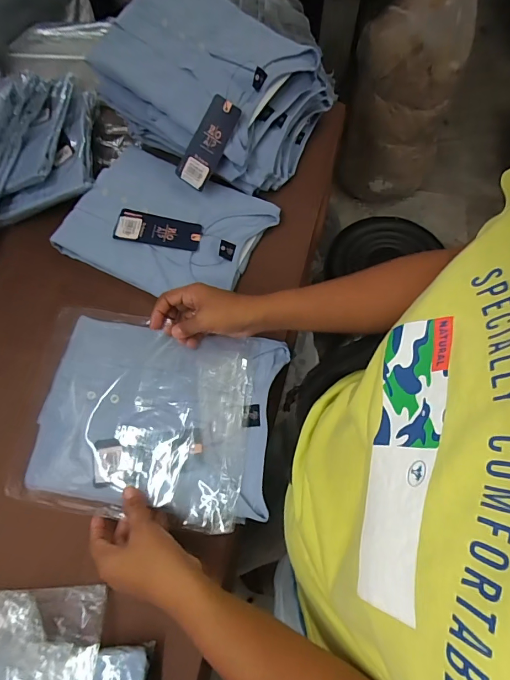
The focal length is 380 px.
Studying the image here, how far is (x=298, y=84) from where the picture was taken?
0.586 meters

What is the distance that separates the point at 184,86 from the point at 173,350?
0.384 m

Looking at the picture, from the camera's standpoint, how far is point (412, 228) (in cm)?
104.6

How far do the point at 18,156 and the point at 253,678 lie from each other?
0.717 metres

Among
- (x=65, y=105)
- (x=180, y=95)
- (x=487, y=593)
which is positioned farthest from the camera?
(x=65, y=105)

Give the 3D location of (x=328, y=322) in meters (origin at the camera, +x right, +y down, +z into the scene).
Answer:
(0.083, -0.020, 0.434)

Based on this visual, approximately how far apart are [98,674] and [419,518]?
359 mm

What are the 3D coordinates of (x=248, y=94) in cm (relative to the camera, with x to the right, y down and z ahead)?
(-0.9, -35.3, 55.1)

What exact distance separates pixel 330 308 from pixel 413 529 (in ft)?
0.929

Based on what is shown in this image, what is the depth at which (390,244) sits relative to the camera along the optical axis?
3.388ft

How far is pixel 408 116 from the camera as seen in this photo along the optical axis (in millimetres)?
1299

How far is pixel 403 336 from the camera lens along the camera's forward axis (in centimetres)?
23.5

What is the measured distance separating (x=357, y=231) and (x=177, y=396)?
78.0 centimetres

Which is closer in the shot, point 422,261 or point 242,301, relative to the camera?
point 422,261

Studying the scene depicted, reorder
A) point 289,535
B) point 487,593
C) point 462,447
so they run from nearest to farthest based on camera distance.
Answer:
1. point 487,593
2. point 462,447
3. point 289,535

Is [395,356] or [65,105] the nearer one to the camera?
[395,356]

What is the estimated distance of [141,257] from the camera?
0.548 meters

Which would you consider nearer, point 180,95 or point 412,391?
point 412,391

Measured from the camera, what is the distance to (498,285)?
8.18 inches

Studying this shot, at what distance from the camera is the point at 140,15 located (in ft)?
1.814

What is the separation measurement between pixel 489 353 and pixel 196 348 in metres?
0.351

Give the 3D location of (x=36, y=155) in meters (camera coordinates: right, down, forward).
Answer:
(-0.333, -0.281, 0.586)

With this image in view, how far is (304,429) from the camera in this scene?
36.4 centimetres
